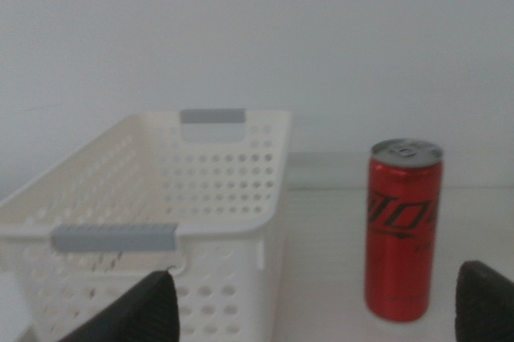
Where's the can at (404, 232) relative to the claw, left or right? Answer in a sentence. For alignment with the can at (404, 232), the direction of travel is right.
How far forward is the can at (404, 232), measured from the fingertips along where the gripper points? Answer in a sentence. Projected onto the approach axis, the distance from the fingertips to the can at (404, 232) comes to 20.2 centimetres.
